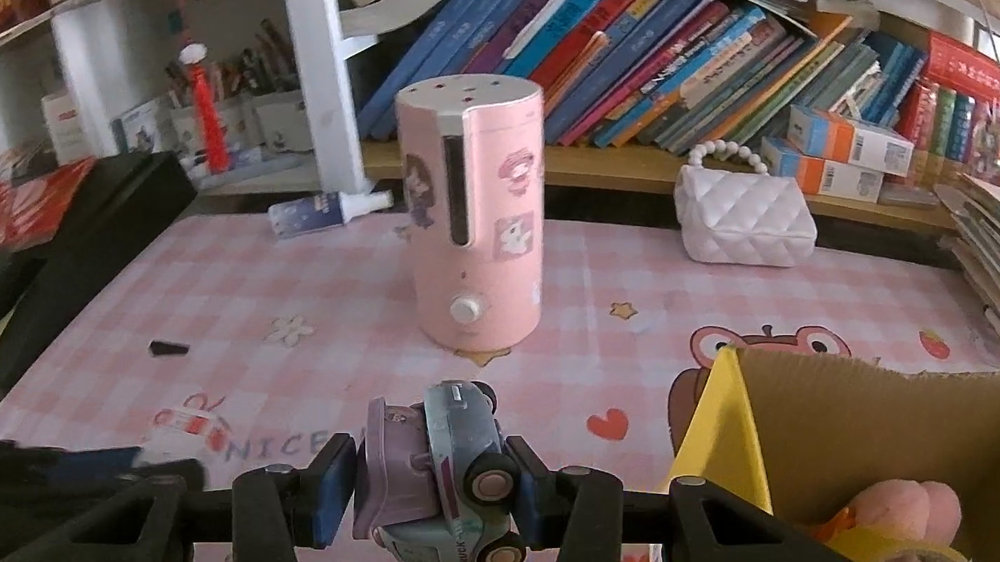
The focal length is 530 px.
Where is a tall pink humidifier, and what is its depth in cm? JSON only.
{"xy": [476, 222], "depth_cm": 27.7}
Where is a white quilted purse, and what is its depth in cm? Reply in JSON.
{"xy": [745, 222], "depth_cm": 36.2}
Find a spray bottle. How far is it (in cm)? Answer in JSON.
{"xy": [323, 206], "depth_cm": 47.4}
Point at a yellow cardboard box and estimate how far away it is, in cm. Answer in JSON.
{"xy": [829, 418], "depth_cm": 16.0}
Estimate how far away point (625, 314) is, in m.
0.36
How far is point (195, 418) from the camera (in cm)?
31.4
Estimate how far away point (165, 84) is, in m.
0.72
